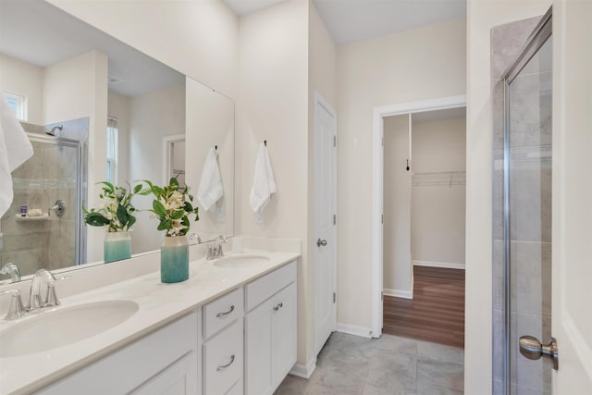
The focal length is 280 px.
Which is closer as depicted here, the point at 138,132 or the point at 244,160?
the point at 138,132

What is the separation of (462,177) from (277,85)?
398 cm

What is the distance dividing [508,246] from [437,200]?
3.77m

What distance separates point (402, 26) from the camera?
245 centimetres

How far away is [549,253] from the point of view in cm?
125

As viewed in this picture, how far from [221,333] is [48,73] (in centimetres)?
134

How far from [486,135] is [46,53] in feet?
7.00

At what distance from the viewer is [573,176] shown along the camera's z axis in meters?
0.50

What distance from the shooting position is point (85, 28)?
4.13 ft

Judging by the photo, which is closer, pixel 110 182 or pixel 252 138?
pixel 110 182

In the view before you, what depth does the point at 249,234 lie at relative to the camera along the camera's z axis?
7.29 feet

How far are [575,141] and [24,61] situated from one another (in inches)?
68.4

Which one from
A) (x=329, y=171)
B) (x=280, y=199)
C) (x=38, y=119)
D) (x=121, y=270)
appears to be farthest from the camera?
(x=329, y=171)

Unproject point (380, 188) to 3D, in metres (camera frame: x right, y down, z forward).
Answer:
(0.80, -0.09, 2.63)

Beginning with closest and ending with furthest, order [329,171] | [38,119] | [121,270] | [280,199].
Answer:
[38,119] → [121,270] → [280,199] → [329,171]

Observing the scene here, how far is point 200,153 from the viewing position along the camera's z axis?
6.41 feet

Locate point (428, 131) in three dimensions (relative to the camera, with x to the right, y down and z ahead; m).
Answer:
(2.37, -1.17, 4.94)

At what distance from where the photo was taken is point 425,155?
196 inches

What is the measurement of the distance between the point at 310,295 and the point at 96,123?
5.58 feet

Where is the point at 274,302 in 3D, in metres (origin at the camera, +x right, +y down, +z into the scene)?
(-0.13, 0.64, 1.69)

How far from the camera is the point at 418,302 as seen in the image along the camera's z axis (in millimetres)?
3348

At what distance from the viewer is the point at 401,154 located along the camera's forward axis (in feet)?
11.6

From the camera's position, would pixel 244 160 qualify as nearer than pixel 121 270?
No
